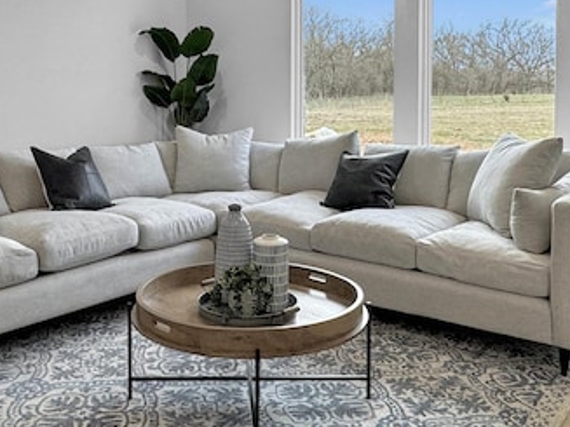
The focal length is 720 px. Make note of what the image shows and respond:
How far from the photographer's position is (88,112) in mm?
5395

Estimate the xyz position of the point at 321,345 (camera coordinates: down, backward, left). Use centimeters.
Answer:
(47, -263, -12)

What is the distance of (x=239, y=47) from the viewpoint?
595 cm

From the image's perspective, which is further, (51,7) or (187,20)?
(187,20)

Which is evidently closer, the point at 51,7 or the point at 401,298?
the point at 401,298

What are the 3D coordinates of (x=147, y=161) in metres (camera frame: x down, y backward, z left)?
(-0.37, -4.99, 0.97)

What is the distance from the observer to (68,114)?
5244mm

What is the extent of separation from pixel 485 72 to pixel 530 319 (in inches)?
82.6

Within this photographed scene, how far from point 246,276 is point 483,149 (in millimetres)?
2714

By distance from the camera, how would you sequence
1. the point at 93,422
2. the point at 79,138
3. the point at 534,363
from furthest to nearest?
the point at 79,138 > the point at 534,363 > the point at 93,422

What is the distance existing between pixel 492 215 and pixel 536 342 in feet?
2.23

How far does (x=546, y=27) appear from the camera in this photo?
467cm

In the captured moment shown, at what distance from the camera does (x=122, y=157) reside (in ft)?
15.9

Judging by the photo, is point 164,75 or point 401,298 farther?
point 164,75

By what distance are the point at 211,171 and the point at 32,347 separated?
2003 mm

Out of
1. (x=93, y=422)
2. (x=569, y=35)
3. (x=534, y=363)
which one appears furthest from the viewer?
(x=569, y=35)

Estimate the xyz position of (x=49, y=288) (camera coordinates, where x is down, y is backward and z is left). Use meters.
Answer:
(0.37, -3.54, 1.17)

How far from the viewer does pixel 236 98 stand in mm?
6051

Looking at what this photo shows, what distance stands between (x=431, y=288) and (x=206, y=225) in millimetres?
1483

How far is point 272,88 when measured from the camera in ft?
19.1

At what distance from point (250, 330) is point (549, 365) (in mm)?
1640

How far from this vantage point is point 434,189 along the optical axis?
4.55 m

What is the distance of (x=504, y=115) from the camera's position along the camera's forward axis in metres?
4.94
